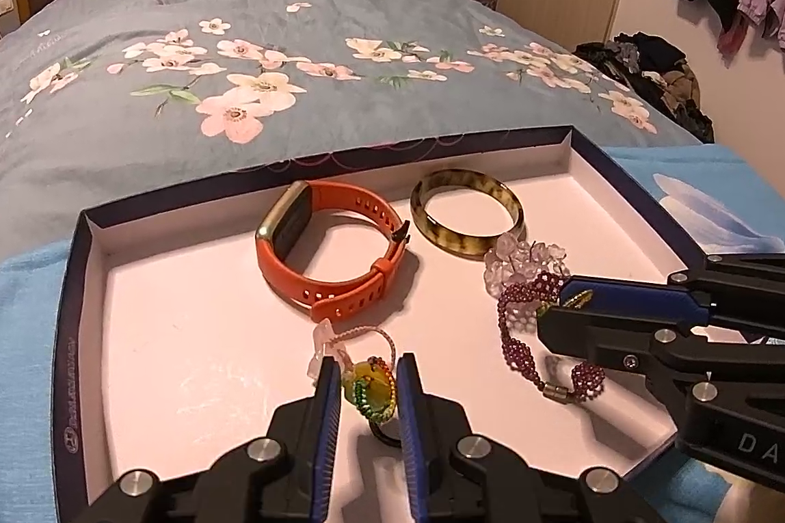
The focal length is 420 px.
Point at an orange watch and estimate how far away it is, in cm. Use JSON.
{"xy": [333, 302], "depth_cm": 16.1}
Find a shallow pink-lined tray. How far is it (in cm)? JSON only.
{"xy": [177, 357], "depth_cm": 15.5}
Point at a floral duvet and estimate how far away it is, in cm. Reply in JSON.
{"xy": [257, 46], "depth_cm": 61.7}
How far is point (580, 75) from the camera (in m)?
0.681
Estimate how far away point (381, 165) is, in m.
0.217
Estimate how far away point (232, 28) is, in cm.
66.8
